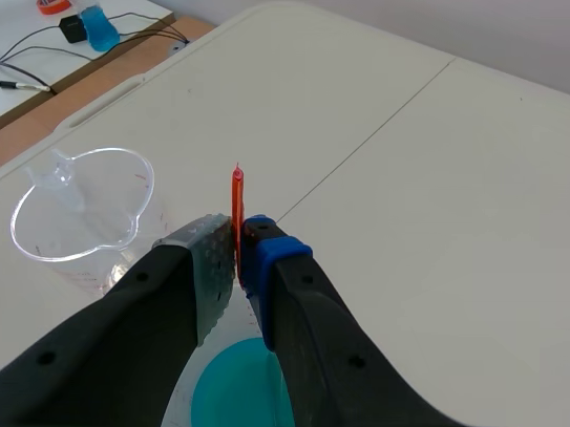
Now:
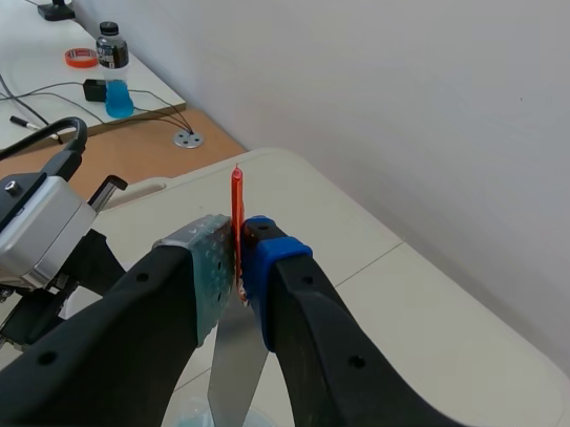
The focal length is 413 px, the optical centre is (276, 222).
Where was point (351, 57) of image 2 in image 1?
out of view
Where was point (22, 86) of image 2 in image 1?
[1, 47]
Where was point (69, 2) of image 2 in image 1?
out of view
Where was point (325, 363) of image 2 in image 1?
on the gripper
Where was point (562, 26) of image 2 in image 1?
out of view
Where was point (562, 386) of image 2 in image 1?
out of view
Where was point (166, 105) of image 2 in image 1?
[153, 21]
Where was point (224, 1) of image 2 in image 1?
out of view
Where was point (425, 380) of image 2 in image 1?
[525, 215]
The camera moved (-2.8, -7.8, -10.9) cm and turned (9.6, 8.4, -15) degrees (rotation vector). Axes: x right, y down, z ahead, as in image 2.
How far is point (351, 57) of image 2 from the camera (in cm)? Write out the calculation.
Same point in image 1: out of view, so can't triangulate
Depth by eye ≈ 70.0 cm
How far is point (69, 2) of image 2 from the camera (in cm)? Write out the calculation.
Same point in image 1: out of view, so can't triangulate
Depth by eye ≈ 146.6 cm
